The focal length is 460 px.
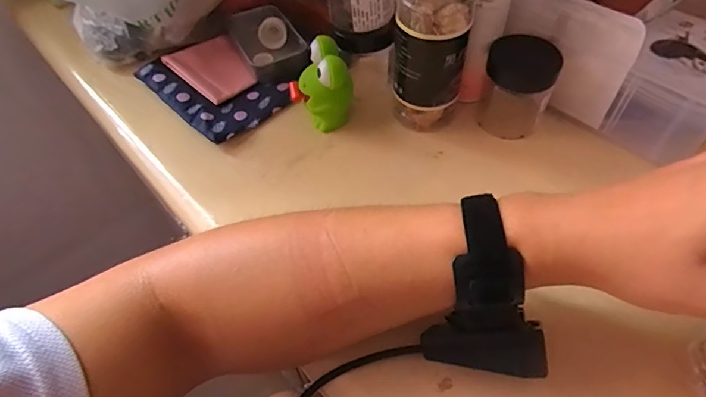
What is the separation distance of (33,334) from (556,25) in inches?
16.20

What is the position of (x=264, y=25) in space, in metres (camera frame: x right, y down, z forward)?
(-0.091, -0.178, 0.480)

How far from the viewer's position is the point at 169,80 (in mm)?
447

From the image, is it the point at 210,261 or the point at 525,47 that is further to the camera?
the point at 525,47

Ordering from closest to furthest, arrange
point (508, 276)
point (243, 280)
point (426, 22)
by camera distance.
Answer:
point (508, 276) < point (243, 280) < point (426, 22)

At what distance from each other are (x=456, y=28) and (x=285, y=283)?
227 mm

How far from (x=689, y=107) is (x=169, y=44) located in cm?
46.3

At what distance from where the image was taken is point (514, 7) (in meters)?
0.393

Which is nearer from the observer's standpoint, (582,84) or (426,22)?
(426,22)

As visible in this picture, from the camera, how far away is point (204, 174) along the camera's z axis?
0.403 meters

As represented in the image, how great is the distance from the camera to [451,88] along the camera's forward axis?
38.6 centimetres

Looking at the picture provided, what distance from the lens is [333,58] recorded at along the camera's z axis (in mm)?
377

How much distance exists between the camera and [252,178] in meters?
0.392

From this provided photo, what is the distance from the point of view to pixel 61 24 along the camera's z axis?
0.596m

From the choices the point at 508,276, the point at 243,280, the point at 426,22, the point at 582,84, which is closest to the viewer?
the point at 508,276

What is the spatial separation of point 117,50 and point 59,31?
0.707ft

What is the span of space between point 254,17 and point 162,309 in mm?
351

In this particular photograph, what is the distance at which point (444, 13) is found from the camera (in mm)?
351

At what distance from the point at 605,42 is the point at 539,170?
110 millimetres

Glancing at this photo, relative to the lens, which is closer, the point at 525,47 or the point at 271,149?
the point at 525,47

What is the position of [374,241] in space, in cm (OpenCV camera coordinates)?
(1.2, 2.4, 25.6)

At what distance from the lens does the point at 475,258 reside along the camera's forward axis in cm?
23.9

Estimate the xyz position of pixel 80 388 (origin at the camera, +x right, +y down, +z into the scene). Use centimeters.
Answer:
(-13.3, 9.3, 22.5)
